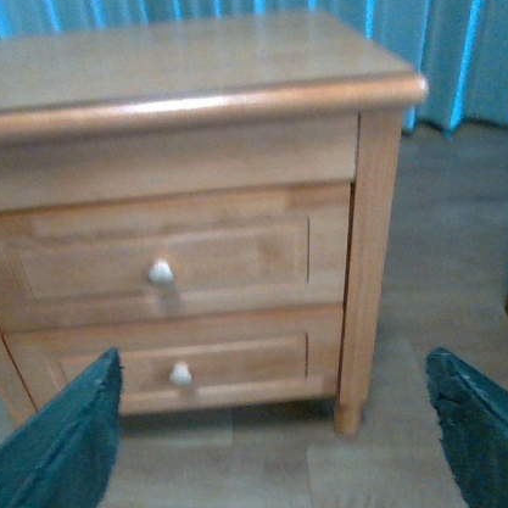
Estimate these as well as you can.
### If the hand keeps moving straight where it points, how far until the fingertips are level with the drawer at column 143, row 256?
approximately 33.2 centimeters

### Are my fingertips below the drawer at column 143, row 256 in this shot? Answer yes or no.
yes

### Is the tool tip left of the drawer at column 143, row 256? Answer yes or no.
no

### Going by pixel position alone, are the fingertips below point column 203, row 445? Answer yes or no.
no

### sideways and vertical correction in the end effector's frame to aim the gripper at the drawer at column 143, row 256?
left by 9.2 centimeters / down by 17.2 centimeters

